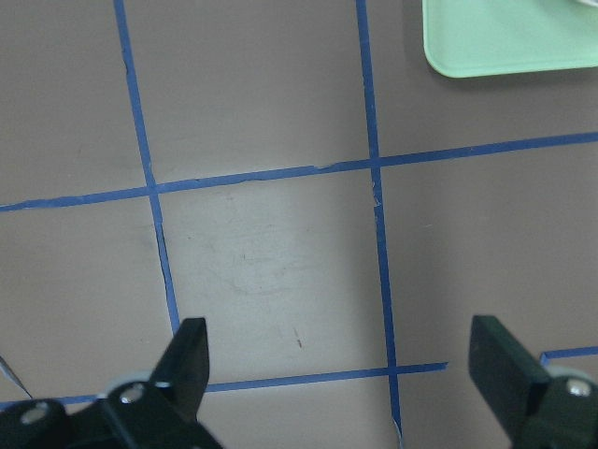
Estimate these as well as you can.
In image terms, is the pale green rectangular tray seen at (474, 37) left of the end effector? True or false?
False
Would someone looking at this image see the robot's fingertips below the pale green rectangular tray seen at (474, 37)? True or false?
True.
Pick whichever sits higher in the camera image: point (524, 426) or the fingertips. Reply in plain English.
The fingertips are higher in the camera image.
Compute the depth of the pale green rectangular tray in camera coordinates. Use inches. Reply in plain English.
The depth is 17.0 in.
